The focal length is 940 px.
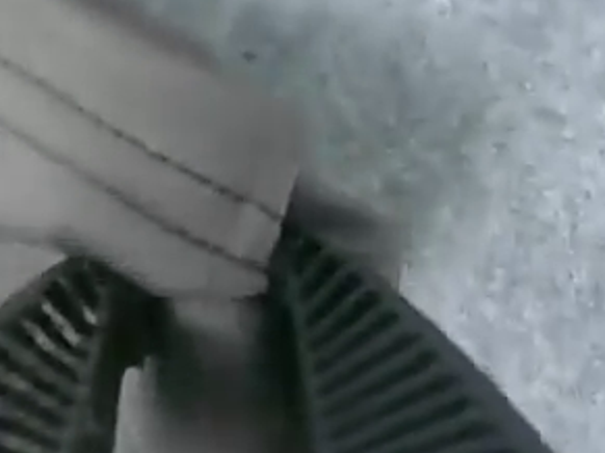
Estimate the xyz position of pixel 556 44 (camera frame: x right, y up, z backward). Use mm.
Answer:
(42, 30, -155)

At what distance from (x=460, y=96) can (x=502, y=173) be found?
0.049ft

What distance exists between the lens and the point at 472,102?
15.9cm

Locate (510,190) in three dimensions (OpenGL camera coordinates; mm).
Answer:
(35, 6, -162)

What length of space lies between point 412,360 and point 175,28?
3.17 inches

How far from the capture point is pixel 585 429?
17.3 cm

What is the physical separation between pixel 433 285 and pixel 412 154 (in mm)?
23

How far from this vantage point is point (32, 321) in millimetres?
107

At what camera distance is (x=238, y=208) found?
5.26 inches

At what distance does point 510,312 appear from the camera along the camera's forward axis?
0.17 meters

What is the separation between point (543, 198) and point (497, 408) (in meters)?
0.07

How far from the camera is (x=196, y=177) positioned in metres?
0.13

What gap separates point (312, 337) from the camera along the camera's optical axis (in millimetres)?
108

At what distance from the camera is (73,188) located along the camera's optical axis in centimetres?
14.0

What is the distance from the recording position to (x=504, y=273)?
166 millimetres

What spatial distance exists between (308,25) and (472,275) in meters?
0.05

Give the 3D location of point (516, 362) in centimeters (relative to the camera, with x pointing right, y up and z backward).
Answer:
(3.7, -2.3, -17.0)
